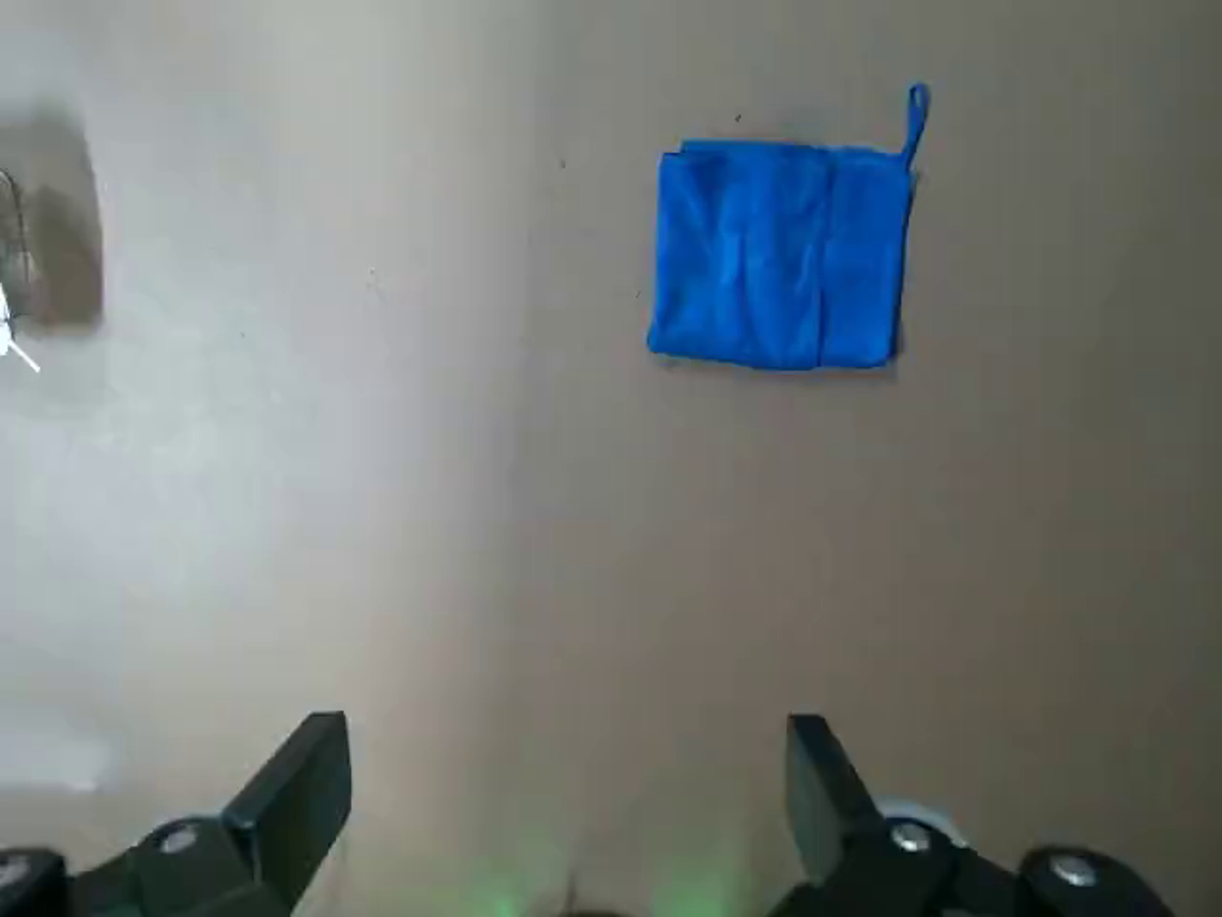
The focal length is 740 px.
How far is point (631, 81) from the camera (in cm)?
49.1
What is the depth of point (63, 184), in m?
0.517
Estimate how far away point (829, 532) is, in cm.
56.2
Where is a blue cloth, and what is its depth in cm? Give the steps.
Location: (778, 234)
Edge pixels: (660, 214), (906, 231)
Size in the image = √((906 − 660)² + (231 − 214)²) = 247 px
Real size ≈ 16.9 cm
Depth = focal length × real size ÷ size in the image = 740 × 16.9 ÷ 247 = 50.6 cm
